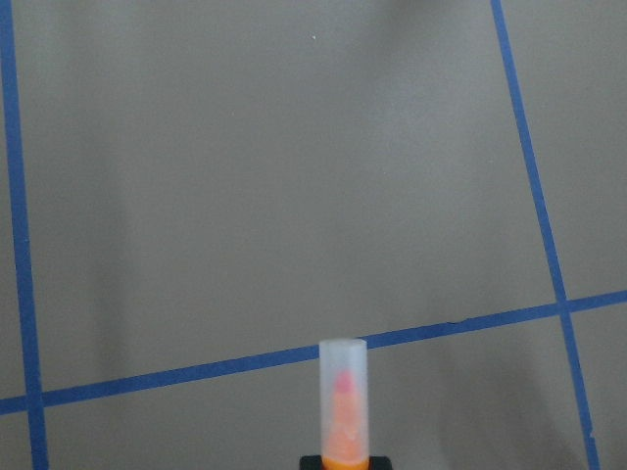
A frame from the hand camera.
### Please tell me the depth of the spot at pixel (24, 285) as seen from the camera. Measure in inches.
approx. 12.2 inches

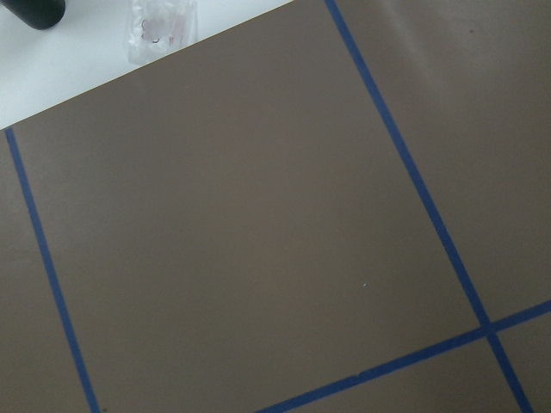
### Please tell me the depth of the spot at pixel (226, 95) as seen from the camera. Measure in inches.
approx. 17.3 inches

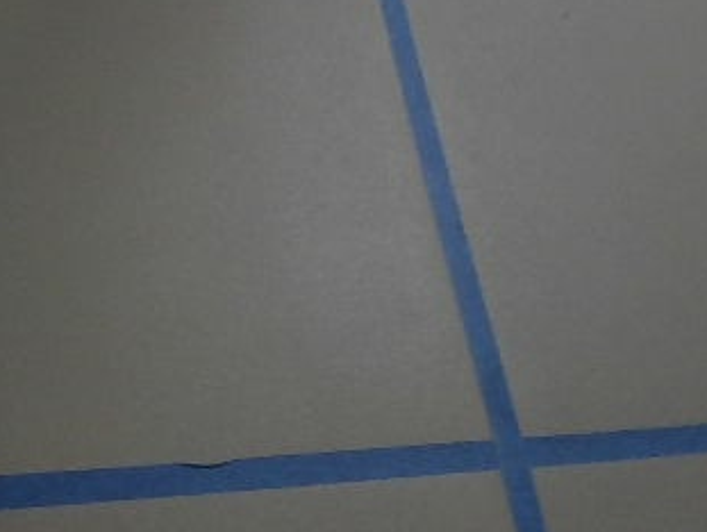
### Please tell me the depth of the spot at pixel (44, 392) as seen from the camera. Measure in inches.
approx. 12.1 inches

